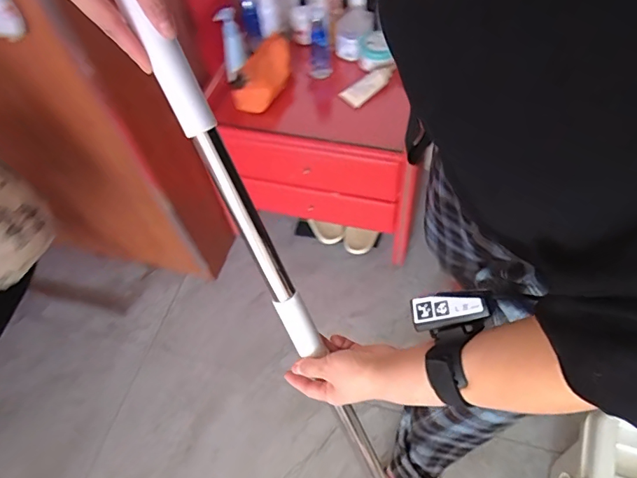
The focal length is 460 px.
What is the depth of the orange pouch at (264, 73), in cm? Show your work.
Edge pixels: (286, 38), (238, 110)
True size ≈ 20.0 cm
Size in the image = √((286 - 238)² + (110 - 38)²) = 87 px
Depth = focal length · true size / size in the image = 460 · 20.0 / 87 = 105.7 cm
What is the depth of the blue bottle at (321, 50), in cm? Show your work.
Edge pixels: (321, 21), (321, 79)
True size ≈ 13.7 cm
Size in the image = 79 - 21 = 58 px
Depth = focal length · true size / size in the image = 460 · 13.7 / 58 = 108.7 cm
